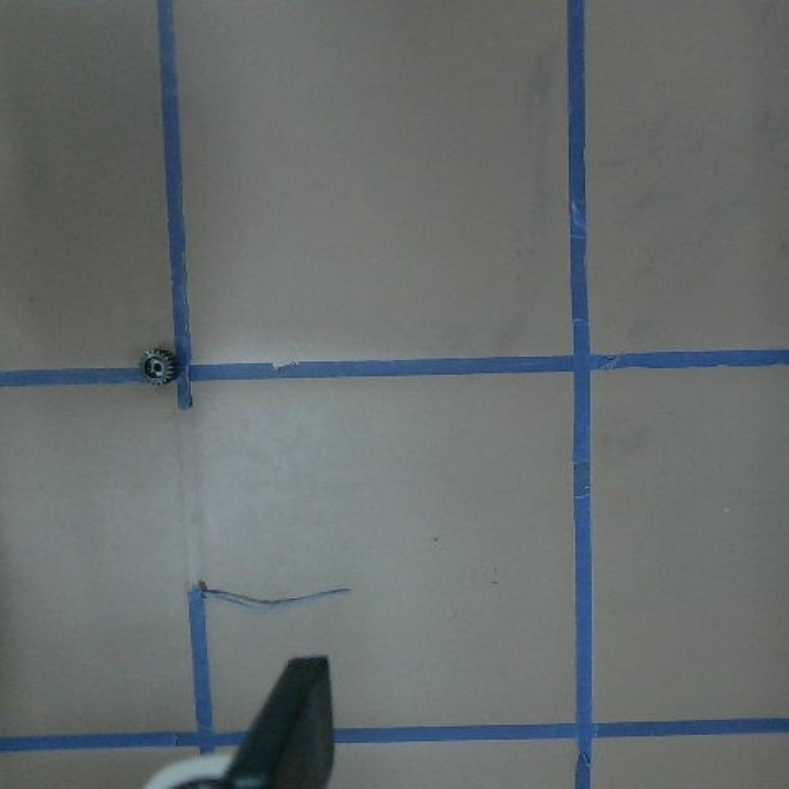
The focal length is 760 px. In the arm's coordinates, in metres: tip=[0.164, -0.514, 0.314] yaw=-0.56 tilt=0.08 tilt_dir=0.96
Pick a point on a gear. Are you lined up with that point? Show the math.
Gear: pixel (156, 362)
Where the gripper would land: (520, 470)
Error right in the picture ≈ -0.221 m
Error up in the picture ≈ 0.073 m
Picture right, in the arm's axes = (cos(yaw), sin(yaw)) = (cos(-0.56), sin(-0.56)) = (0.847, -0.531)
Picture up, in the arm's axes = (-sin(yaw), cos(yaw)) = (0.531, 0.847)
Move = error right × picture right + error up × picture up = -0.221 × (0.847, -0.531) + 0.073 × (0.531, 0.847) = (-0.148, 0.179) m
Target = tip + move = (0.164, -0.514) + (-0.148, 0.179) = (0.016, -0.335) m
Distance to move = √((-0.148)² + 0.179²) = 0.232 m
Lined up (within 0.02 m)? 0.232 ≥ 0.02, so no
